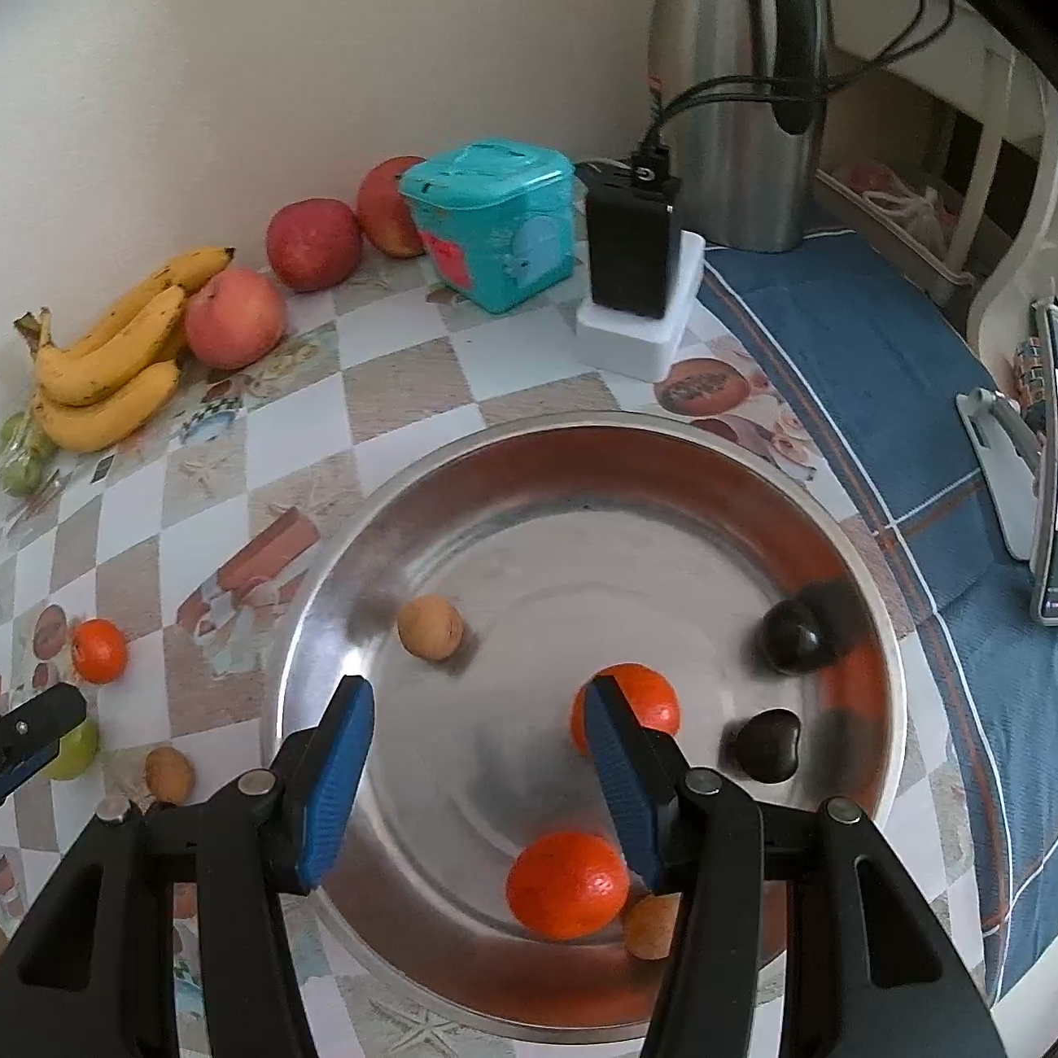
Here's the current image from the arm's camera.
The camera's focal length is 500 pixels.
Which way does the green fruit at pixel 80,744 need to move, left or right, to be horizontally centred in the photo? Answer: right
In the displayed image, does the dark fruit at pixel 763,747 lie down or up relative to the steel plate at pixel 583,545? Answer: down
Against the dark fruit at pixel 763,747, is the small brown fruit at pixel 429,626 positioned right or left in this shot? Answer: left
